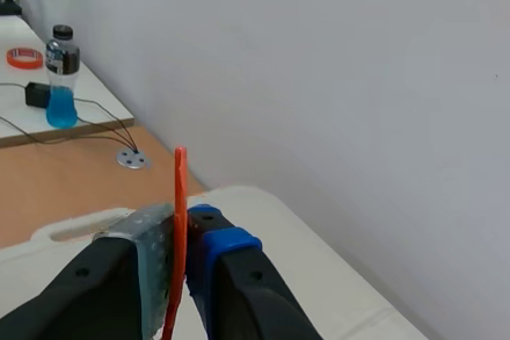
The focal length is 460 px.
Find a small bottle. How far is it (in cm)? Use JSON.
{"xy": [62, 51], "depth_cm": 91.6}
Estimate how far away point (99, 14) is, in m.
1.163
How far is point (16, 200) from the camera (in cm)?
84.0
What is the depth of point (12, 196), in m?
0.843
